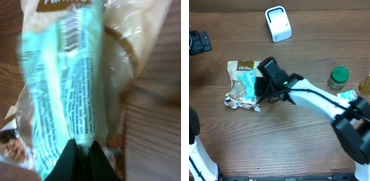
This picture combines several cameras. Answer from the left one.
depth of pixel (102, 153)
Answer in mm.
Estimated at 75 mm.
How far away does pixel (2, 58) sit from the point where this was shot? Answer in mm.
Roughly 240 mm from the viewpoint.
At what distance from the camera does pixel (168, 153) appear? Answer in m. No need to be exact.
Looks like 0.13 m.
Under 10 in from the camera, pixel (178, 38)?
Yes.
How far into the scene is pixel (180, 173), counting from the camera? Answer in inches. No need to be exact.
Approximately 5 in.
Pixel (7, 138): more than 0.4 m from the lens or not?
No.
